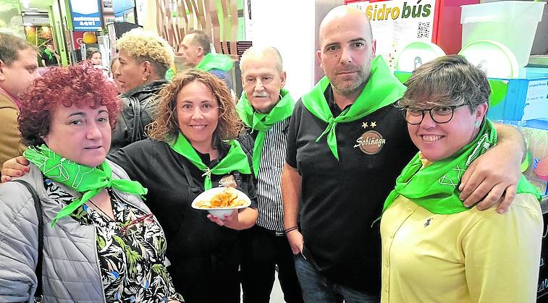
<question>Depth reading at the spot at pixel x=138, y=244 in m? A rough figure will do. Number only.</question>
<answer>1.3</answer>
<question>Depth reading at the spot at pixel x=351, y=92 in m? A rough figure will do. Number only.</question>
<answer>1.5</answer>
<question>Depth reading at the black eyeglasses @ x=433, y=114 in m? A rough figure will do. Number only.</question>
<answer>1.2</answer>
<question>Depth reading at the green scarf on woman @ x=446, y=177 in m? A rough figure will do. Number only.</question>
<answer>1.2</answer>
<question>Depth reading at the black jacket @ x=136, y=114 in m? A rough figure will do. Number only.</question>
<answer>1.9</answer>
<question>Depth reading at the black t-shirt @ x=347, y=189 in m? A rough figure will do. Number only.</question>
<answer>1.5</answer>
